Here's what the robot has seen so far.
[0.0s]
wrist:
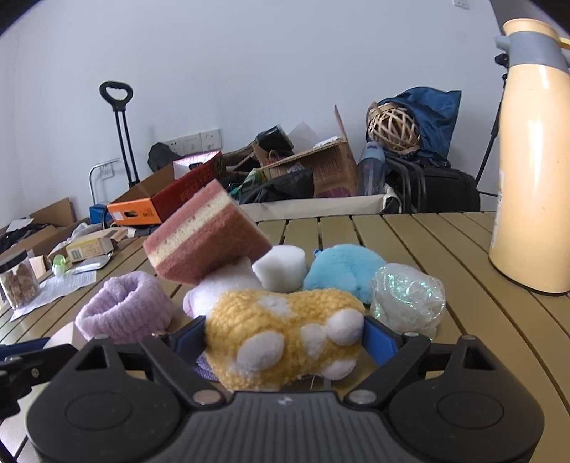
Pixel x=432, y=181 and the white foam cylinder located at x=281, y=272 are 22.3 inches apart.
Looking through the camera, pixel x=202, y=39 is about 31.5 inches away.
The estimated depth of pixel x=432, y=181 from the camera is 24.3 inches.
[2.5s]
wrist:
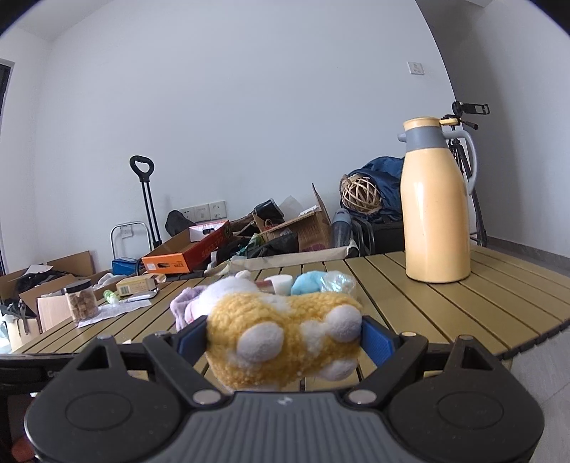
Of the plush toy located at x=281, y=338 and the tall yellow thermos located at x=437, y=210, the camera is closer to the plush toy.
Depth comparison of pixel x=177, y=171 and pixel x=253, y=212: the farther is pixel x=177, y=171.
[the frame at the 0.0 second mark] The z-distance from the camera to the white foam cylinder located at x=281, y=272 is 10.9 inches.
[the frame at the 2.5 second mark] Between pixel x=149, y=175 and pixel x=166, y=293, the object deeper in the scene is pixel x=149, y=175.
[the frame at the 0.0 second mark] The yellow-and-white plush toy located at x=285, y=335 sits 4.6 inches from the camera.
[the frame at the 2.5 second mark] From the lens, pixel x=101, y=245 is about 54.9 inches away.
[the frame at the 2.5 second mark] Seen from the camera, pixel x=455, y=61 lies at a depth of 58.7 inches.
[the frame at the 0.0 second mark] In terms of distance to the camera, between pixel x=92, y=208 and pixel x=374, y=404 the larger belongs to pixel x=92, y=208.
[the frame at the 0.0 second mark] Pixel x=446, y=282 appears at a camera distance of 10.0 inches.
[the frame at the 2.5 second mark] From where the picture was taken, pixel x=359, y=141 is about 48.5 inches away.
